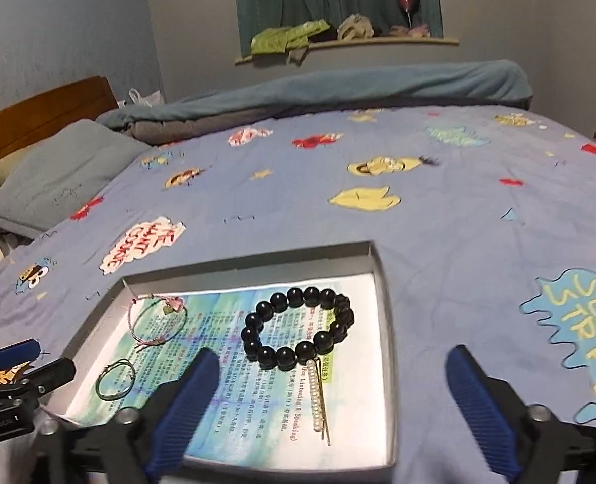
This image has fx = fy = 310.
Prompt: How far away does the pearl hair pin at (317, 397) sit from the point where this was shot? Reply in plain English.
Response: About 181 mm from the camera.

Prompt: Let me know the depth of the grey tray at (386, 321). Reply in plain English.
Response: Estimated at 189 mm.

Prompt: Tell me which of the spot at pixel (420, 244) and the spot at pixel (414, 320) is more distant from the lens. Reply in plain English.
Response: That would be the spot at pixel (420, 244).

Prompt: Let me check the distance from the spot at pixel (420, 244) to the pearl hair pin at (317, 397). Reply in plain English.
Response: Approximately 191 mm.

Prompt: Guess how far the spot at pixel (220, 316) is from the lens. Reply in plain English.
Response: Roughly 276 mm.

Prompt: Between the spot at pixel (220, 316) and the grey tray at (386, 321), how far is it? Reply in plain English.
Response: It's about 157 mm.

